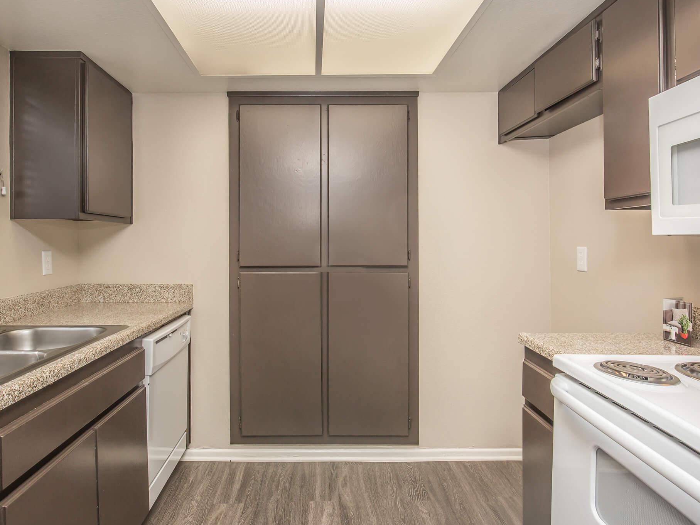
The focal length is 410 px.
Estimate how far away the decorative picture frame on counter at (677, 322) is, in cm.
146.9
